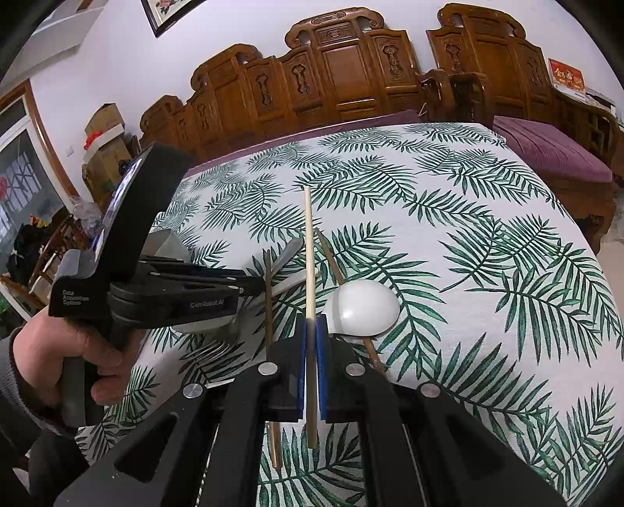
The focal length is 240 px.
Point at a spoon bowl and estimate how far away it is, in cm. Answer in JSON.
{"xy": [363, 308], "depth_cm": 16.8}
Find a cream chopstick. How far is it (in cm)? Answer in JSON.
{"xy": [310, 265], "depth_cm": 15.0}
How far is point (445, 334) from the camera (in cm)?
15.0
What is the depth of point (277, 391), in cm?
7.2
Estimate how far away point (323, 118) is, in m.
1.081
